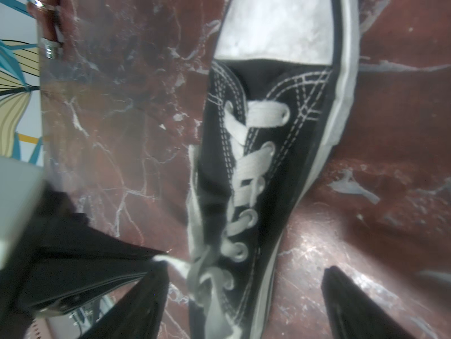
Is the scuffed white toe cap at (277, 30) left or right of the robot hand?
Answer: Hmm, right.
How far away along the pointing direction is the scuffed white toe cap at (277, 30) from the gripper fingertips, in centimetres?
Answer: Roughly 3.6 centimeters.
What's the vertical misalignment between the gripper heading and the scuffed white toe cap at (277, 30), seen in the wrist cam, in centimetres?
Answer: Offset is 10.0 centimeters up.
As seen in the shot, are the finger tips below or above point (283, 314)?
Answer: The finger tips appear above point (283, 314) in the shot.
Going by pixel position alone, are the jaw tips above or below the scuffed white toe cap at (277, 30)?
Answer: In the photo, the jaw tips are below the scuffed white toe cap at (277, 30).
